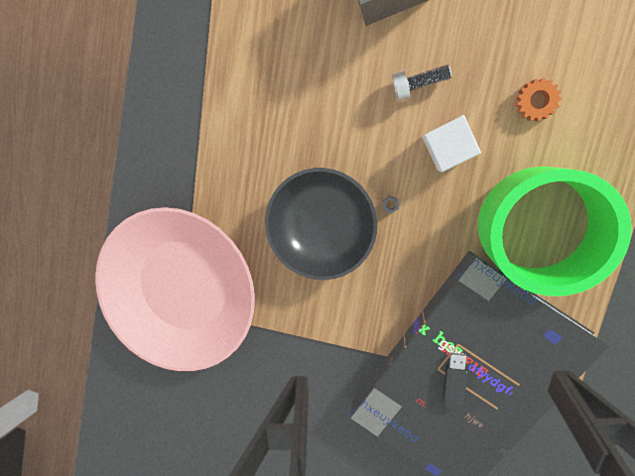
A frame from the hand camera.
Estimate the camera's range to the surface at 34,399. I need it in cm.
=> Approximately 156.9 cm
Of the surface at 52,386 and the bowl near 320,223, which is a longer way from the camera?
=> The surface at 52,386
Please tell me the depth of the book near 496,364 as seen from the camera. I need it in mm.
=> Approximately 349 mm
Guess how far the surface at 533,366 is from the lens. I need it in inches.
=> Approximately 13.5 in
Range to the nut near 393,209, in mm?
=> Approximately 357 mm
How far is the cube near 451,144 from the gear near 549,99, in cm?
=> Approximately 8.2 cm
